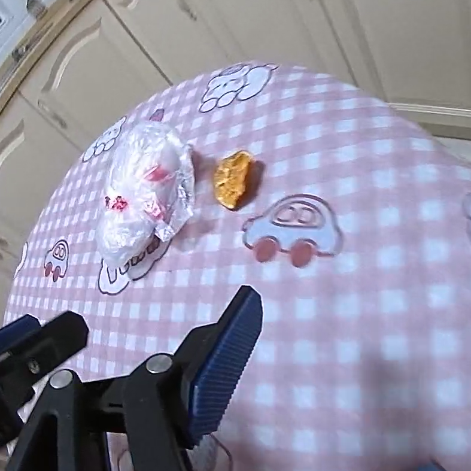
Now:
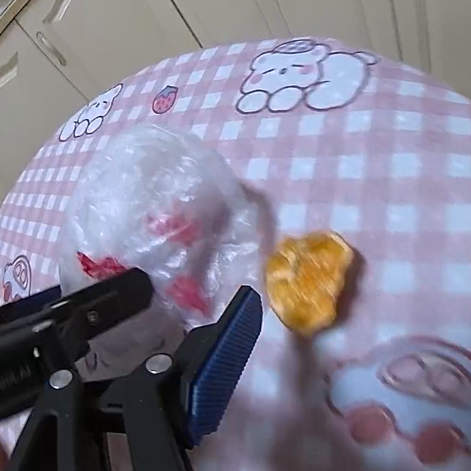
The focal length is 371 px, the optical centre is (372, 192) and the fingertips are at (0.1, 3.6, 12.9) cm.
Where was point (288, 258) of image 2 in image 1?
[224, 171]
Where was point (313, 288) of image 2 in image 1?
[237, 183]
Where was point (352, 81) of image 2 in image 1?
[262, 80]
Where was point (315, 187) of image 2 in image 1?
[241, 139]
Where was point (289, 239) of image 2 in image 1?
[225, 160]
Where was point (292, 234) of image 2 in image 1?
[226, 158]
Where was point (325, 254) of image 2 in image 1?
[241, 163]
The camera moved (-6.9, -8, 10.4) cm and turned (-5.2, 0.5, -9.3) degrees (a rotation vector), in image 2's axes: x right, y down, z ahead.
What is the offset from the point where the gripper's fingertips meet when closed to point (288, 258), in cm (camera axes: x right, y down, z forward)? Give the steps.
Same point in image 1: (224, 171)
Lens distortion: small
Corrected for the turn = (224, 171) rotated by (5.2, -0.5, 9.3) degrees = (227, 113)
Disparity in y = 113 - 258 = -145 px
Pixels from centre = 113 - 192 = -79 px
Depth = (focal length × move down - pixels from centre × move ahead) / disparity = (371 × (-8) - (-79) × 10.4) / (-145) = (-2968 - (-821.6)) / (-145) = -2146.4 / (-145) = 14.8 cm
Right of the camera ≈ -3.5 cm
Down from the camera ≈ 2.7 cm
Offset = (right, down, depth) - fingertips = (-3.5, 2.7, 14.8) - (0.1, 3.6, 12.9) = (-3.6, -0.9, 1.9) cm
Would the fingertips close on that exact spot? no
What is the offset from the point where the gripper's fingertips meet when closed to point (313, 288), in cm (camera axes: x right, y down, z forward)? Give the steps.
Same point in image 1: (237, 183)
Lens distortion: small
Corrected for the turn = (237, 183) rotated by (5.2, -0.5, 9.3) degrees = (238, 127)
Disparity in y = 127 - 288 = -161 px
Pixels from centre = 127 - 192 = -65 px
Depth = (focal length × move down - pixels from centre × move ahead) / disparity = (371 × (-8) - (-65) × 10.4) / (-161) = (-2968 - (-676)) / (-161) = -2292 / (-161) = 14.2 cm
Right of the camera = (x - centre x) × depth / focal length = (313 - 372) × 14.2 / 371 = -2.3 cm
Down from the camera = (y - centre y) × depth / focal length = (288 - 192) × 14.2 / 371 = 3.7 cm
Offset = (right, down, depth) - fingertips = (-2.3, 3.7, 14.2) - (0.1, 3.6, 12.9) = (-2.4, 0.1, 1.3) cm
Would the fingertips close on that exact spot? maybe
